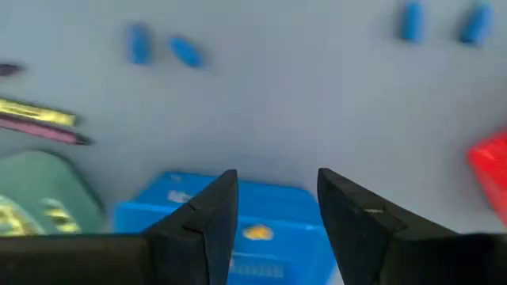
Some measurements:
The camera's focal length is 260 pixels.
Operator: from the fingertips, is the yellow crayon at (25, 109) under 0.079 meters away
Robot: No
